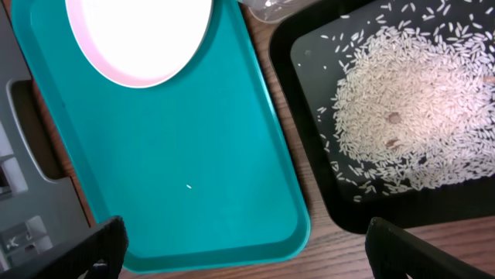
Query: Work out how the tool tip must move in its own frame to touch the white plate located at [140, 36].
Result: Move 119 millimetres to the left, 59 millimetres up and 229 millimetres forward.
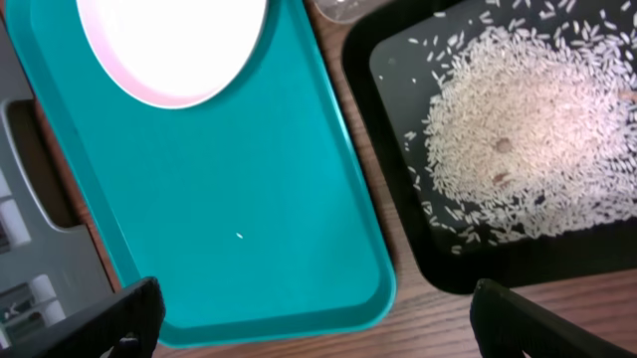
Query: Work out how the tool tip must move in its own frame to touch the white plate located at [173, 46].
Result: Move 124 millimetres to the left, 59 millimetres up and 227 millimetres forward.
